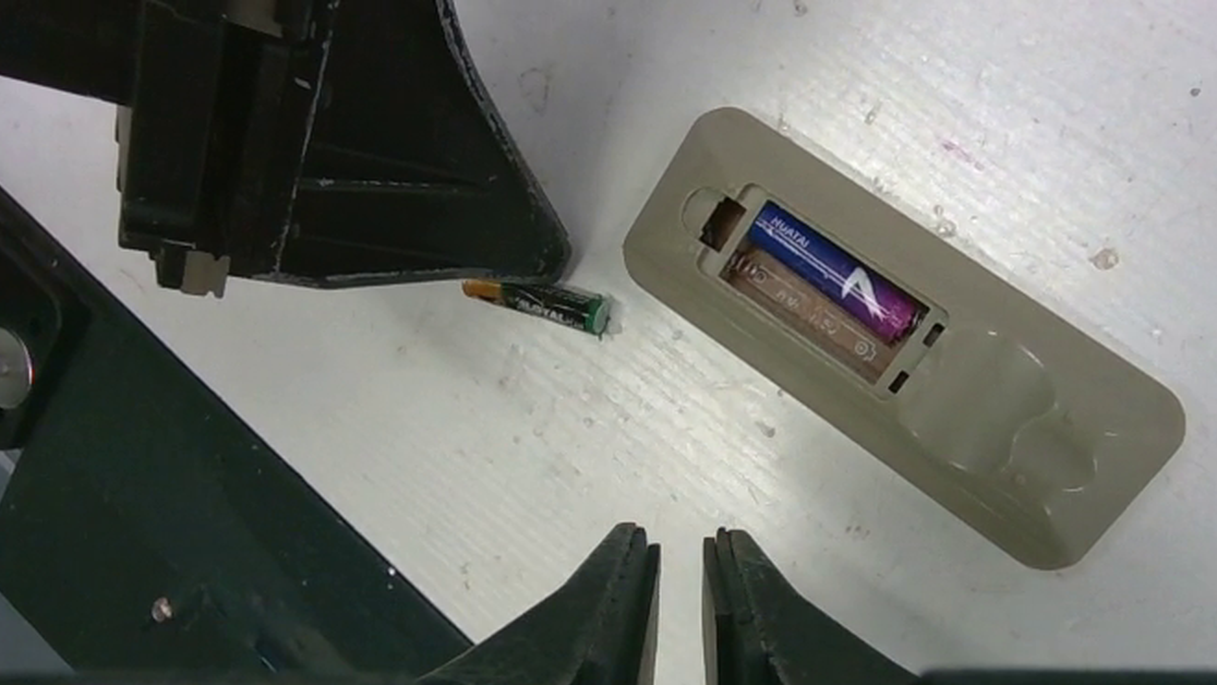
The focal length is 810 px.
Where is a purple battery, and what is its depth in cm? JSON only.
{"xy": [789, 240], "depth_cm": 18.6}
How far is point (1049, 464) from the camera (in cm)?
17.1
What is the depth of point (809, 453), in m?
0.210
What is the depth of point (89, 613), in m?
0.298
